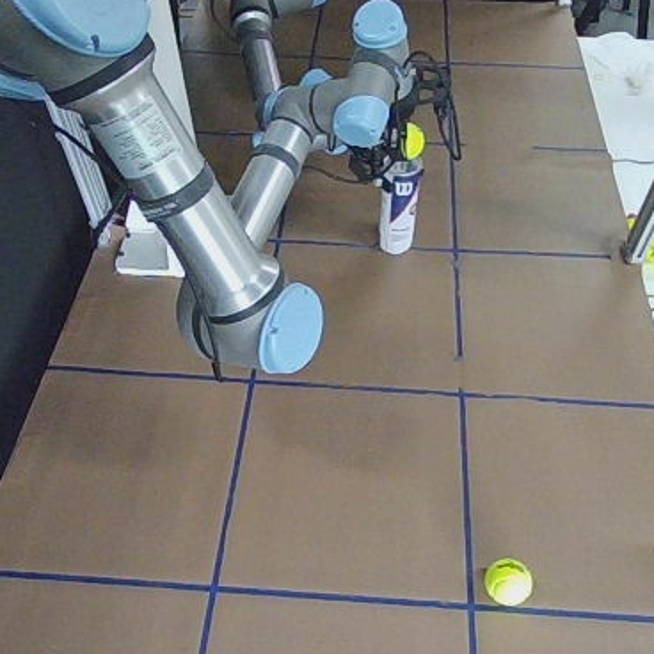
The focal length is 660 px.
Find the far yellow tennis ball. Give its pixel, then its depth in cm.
(509, 582), 97.1 cm
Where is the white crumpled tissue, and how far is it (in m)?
(637, 75), 2.037 m
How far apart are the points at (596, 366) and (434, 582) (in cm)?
55.4
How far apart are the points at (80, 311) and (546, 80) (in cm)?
143.8
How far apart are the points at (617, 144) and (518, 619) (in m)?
1.48
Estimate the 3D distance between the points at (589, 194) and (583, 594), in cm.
100.5
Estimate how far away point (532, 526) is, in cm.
108.5
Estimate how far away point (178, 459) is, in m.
1.16
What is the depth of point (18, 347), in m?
1.36
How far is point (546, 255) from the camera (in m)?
1.46
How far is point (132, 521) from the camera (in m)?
1.09
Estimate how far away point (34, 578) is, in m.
1.03
